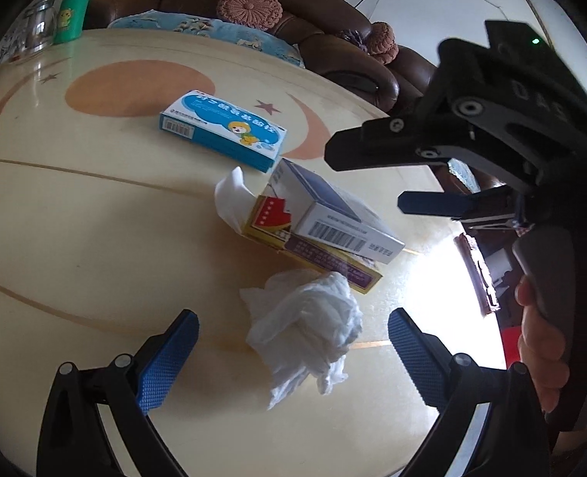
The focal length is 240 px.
<question>Find the distance between pixel (x=293, y=98) and the camera. I need it in inches. Use a full sentence.</question>
<answer>The photo places pixel (x=293, y=98) at a depth of 13.7 in.</answer>
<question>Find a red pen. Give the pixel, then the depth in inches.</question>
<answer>I can't find the red pen in this picture.</answer>
<question>Nearer to camera: pixel (x=250, y=82), or the yellow box? Use a full sentence.</question>
<answer>Between pixel (x=250, y=82) and the yellow box, the one that comes first in depth is the yellow box.</answer>
<question>Please estimate how far pixel (x=265, y=385) lies from pixel (x=223, y=332). I need it in inches. Use a full sentence.</question>
<answer>Pixel (x=265, y=385) and pixel (x=223, y=332) sit about 1.5 in from each other.</answer>
<question>What's the depth to the crumpled tissue @ (x=308, y=327) (inches)? Use a full sentence.</question>
<answer>The depth at the crumpled tissue @ (x=308, y=327) is 3.5 in.</answer>
